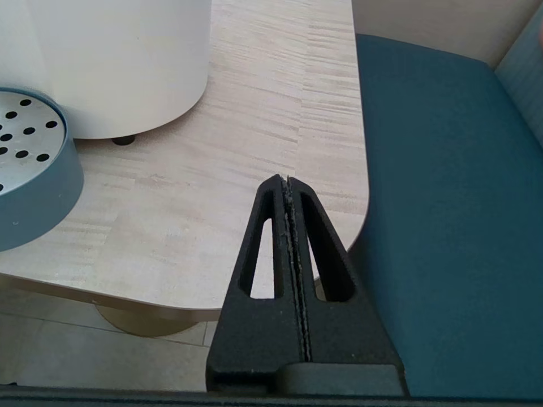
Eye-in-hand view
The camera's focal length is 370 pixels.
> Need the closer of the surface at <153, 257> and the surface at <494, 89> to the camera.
the surface at <153, 257>
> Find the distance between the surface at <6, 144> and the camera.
~23.9 centimeters
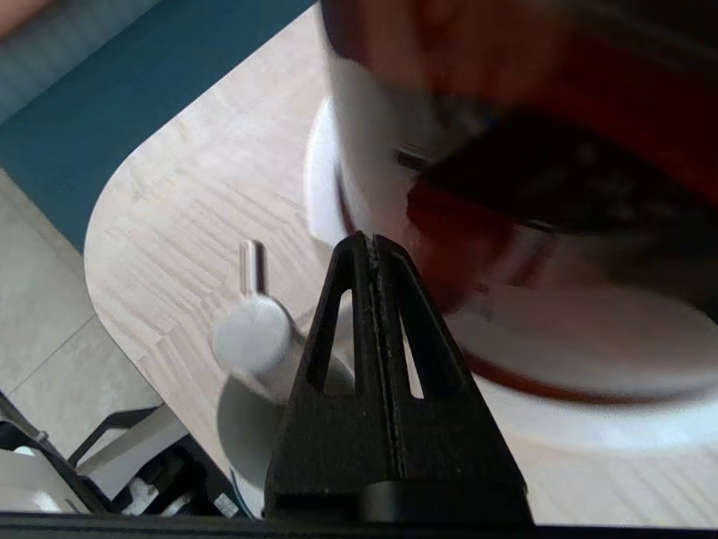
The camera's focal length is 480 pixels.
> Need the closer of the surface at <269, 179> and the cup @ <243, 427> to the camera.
the cup @ <243, 427>
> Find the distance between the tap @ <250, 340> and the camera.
~13.8 centimeters
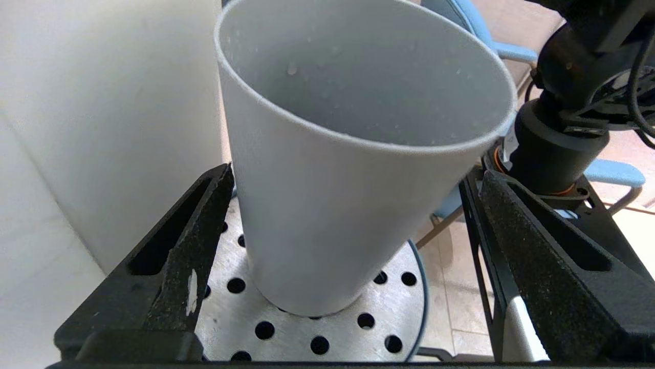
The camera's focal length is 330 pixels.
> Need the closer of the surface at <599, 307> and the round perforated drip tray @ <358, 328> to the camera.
the surface at <599, 307>
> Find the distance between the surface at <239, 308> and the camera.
~15.1 centimeters
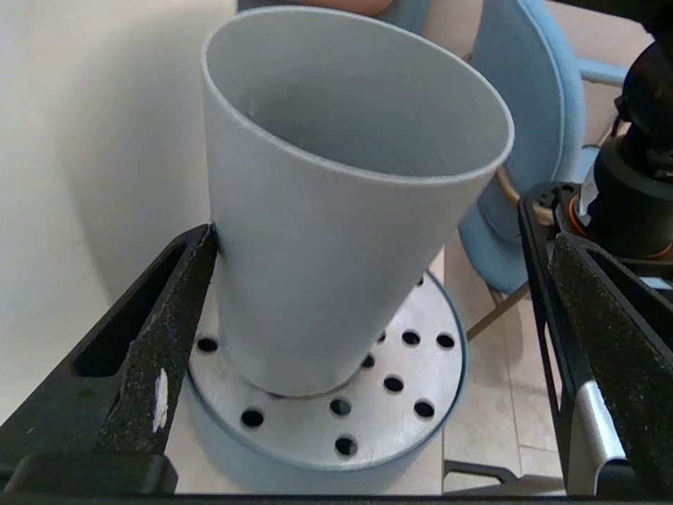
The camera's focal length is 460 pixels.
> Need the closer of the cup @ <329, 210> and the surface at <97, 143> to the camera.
the cup @ <329, 210>
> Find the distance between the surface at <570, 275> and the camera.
~11.1 centimeters
